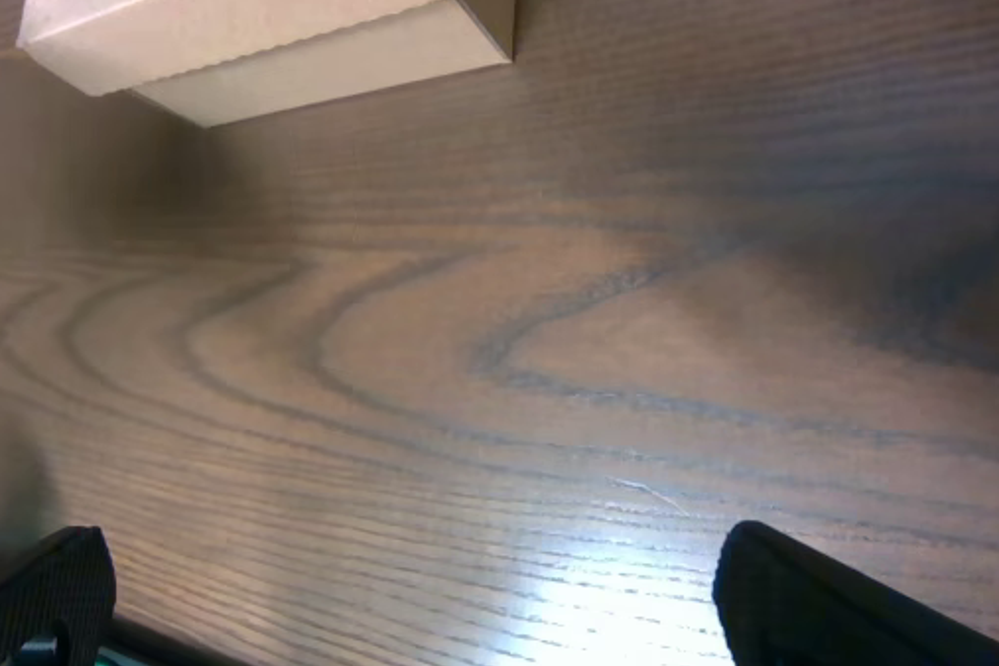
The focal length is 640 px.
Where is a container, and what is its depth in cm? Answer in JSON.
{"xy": [261, 38], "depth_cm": 25.3}
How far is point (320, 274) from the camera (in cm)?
31.6
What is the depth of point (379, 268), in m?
0.298
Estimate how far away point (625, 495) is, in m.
0.232
